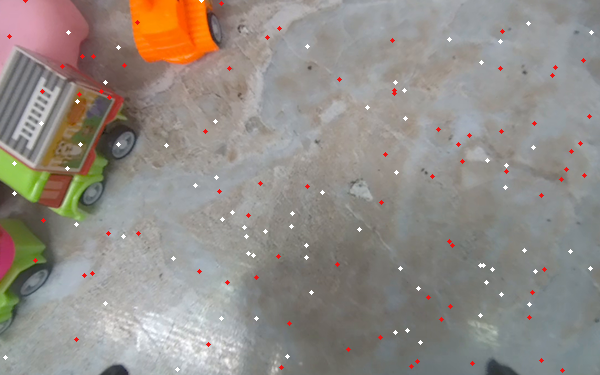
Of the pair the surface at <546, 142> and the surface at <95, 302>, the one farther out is the surface at <95, 302>.
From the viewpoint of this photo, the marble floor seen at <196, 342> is 15 centimeters away.
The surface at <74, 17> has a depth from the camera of 14 centimeters.
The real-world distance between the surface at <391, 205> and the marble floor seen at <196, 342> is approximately 9 centimeters.
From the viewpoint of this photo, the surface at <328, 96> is 14 centimeters away.
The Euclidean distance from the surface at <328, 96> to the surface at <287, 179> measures 3 centimeters.
